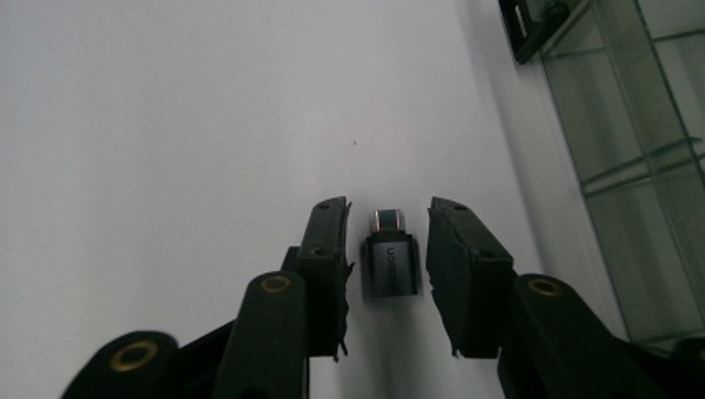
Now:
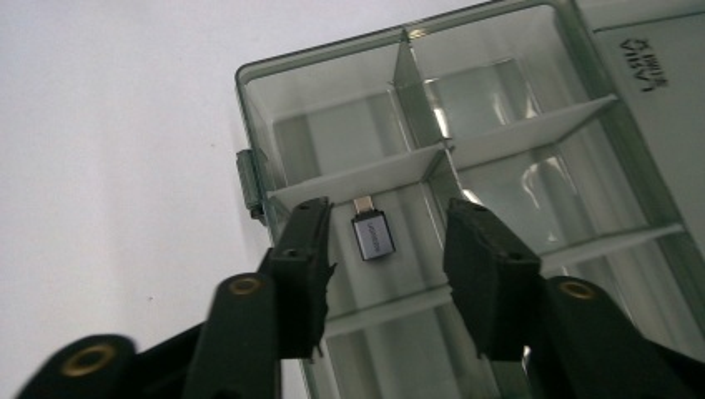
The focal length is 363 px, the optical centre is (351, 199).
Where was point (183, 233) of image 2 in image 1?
[396, 71]
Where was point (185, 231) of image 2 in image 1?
[398, 69]
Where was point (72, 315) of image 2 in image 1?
[253, 155]
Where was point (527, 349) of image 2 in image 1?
on the gripper
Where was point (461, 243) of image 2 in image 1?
on the gripper
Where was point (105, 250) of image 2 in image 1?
[295, 83]
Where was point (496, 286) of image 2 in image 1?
on the gripper
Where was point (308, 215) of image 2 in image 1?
on the gripper
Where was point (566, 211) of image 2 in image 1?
out of view
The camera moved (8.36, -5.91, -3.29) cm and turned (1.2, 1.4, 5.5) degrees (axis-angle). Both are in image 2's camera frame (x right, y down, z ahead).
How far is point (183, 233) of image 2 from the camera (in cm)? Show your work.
Match in image 1: (396, 71)
Lens distortion: small
Corrected for the turn = (396, 71) rotated by (-1.2, -1.4, -5.5) degrees = (375, 77)
Disparity in x = 375 − 183 = 192 px
Pixels from centre = 375 − 351 = 24 px
Depth = (focal length × move right − pixels from centre × move ahead) ÷ disparity = (363 × 8.36 − 24 × (-3.29)) ÷ 192 = (3034.68 − (-78.96)) ÷ 192 = 3113.64 ÷ 192 = 16.2 cm
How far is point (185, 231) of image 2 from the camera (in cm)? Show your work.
Match in image 1: (398, 69)
Lens distortion: small
Corrected for the turn = (398, 69) rotated by (-1.2, -1.4, -5.5) degrees = (377, 74)
Disparity in x = 377 − 185 = 192 px
Pixels from centre = 377 − 351 = 26 px
Depth = (focal length × move right − pixels from centre × move ahead) ÷ disparity = (363 × 8.36 − 26 × (-3.29)) ÷ 192 = (3034.68 − (-85.54)) ÷ 192 = 3120.22 ÷ 192 = 16.3 cm
